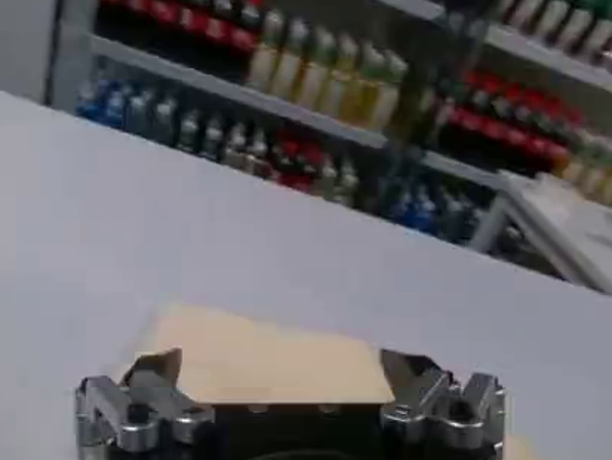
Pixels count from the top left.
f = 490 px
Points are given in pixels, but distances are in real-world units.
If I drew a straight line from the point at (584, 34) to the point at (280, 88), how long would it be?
Best guess: 2.7 ft.
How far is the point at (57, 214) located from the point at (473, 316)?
Somewhere around 1.5 ft.
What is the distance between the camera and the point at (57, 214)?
It's about 1.4 ft away.
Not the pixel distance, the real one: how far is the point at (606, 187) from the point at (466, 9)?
Just about 2.5 ft.
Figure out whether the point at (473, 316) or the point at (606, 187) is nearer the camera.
That's the point at (473, 316).
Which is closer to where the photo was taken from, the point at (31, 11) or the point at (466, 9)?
It's the point at (466, 9).
